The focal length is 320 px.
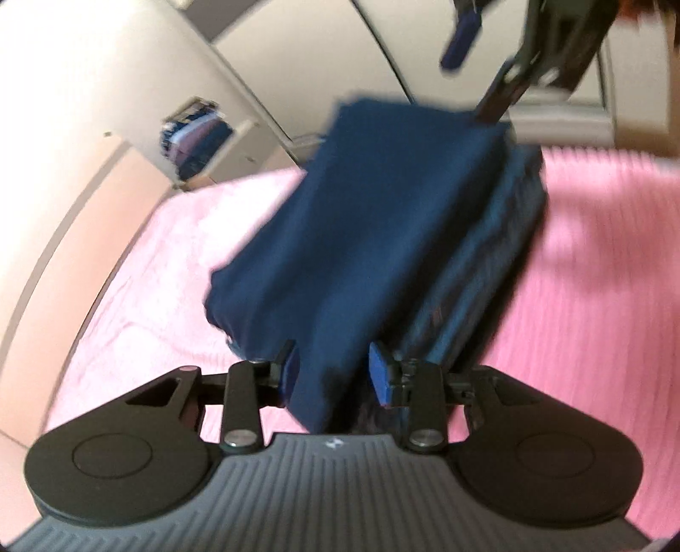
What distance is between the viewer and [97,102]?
3.102ft

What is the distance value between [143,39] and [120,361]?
4.751 ft

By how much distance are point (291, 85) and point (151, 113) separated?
846mm

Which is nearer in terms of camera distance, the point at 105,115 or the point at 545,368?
the point at 545,368

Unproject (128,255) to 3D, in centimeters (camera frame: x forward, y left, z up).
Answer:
(123.3, 98.9, 8.0)

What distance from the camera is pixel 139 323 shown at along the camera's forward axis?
77.5 centimetres

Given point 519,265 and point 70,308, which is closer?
point 519,265

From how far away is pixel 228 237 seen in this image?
29.37 inches

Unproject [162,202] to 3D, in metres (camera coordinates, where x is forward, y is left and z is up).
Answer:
(1.367, 0.883, 0.347)

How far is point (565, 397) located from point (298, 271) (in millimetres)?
292

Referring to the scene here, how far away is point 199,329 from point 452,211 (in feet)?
1.82

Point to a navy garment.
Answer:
(383, 221)

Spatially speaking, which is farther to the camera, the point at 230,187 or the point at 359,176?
the point at 230,187

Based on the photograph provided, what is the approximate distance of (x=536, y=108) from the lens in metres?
1.10

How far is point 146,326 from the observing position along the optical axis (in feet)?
2.42

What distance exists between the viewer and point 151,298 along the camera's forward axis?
32.02 inches

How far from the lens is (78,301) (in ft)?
3.46

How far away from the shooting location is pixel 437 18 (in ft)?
3.13
